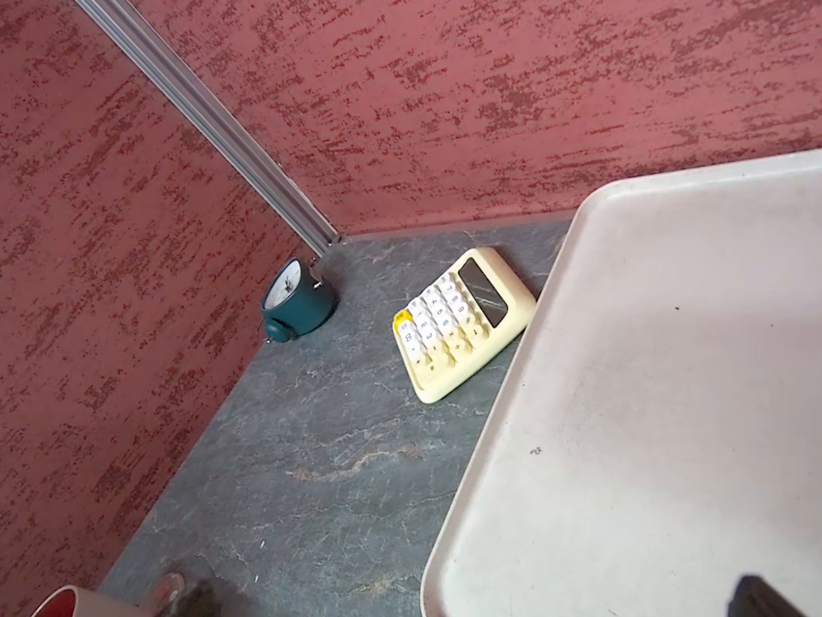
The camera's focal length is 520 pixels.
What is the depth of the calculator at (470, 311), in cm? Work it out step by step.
Physical size ≈ 12.9 cm
Edge pixels: (405, 368), (515, 273)
Apparent size = √((515 − 405)² + (368 − 273)²) = 145 px
Depth = focal length × physical size ÷ apparent size = 520 × 12.9 ÷ 145 = 46.3 cm
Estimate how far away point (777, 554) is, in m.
0.259
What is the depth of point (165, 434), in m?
0.684
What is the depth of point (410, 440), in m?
0.451
